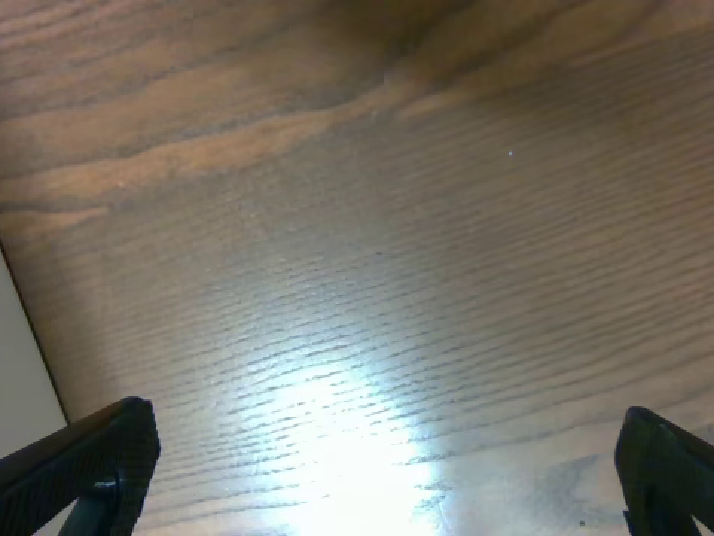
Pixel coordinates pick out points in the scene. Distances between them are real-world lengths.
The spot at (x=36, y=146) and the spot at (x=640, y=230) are 10.8 inches apart.
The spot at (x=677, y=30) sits 7.6 inches from the camera.
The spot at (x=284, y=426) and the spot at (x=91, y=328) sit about 4.1 inches from each other.
